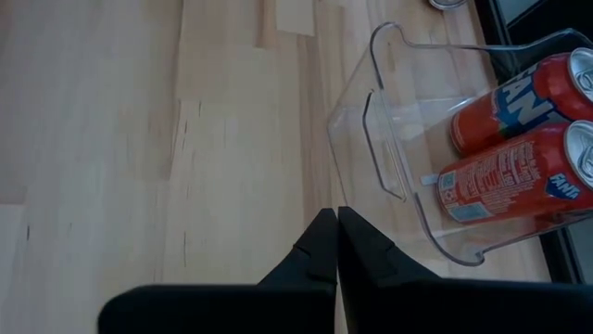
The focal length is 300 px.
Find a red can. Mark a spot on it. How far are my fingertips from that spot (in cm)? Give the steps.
Where the fingertips would meet: at (328, 220), depth ≈ 10.9 cm
Red can: at (525, 179), depth ≈ 21.6 cm
Forward = object depth − fingertip depth = 21.6 − 10.9 = 10.7 cm
Right of the fingertips ≈ 15.3 cm
Down from the fingertips ≈ -1.1 cm
Straight-line distance = √(forward² + right² + down²) = √(10.7² + 15.3² + (-1.1)²) = 18.7 cm
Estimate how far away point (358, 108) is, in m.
0.32
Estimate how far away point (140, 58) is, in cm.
26.6
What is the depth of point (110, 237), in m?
0.22
